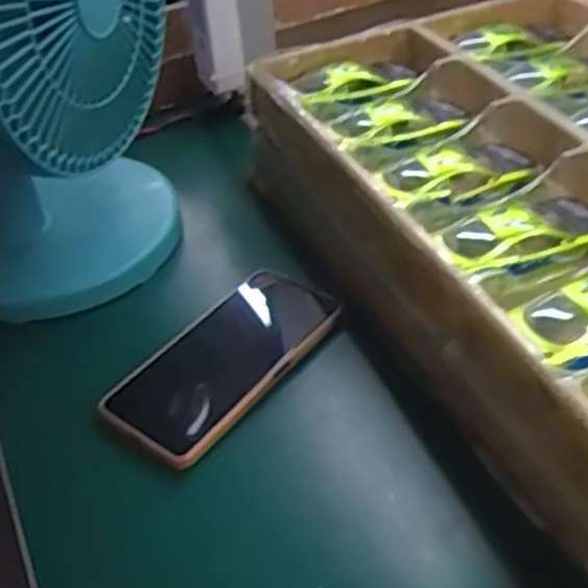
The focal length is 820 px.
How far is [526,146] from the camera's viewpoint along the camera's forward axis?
1.910 feet

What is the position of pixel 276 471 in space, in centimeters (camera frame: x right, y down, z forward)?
(-1.0, 10.0, 47.3)

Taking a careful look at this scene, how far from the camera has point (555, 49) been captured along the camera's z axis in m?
0.684

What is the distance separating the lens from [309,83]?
65.8 centimetres

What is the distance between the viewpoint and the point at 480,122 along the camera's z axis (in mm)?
588

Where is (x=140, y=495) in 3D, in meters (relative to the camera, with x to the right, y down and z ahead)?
(-0.089, 0.116, 0.479)

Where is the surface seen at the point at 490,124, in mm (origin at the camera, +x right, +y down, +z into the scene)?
(142, -123, 589)

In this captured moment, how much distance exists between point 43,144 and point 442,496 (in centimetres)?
30.7

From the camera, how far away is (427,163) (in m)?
0.547

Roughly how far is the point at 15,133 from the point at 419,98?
0.327 metres

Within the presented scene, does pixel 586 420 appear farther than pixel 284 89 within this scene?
No

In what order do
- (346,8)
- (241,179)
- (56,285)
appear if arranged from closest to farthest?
(56,285)
(241,179)
(346,8)

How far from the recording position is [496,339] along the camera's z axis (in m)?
0.411

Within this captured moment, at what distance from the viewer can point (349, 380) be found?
1.737 feet

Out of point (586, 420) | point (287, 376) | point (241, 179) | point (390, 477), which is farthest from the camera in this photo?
point (241, 179)

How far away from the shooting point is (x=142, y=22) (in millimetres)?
568

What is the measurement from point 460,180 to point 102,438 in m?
0.284

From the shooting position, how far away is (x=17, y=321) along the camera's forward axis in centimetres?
58.4

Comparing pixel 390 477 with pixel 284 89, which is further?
pixel 284 89

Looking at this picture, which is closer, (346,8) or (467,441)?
(467,441)

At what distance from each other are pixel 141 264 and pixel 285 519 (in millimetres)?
231

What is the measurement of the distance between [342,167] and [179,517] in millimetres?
242
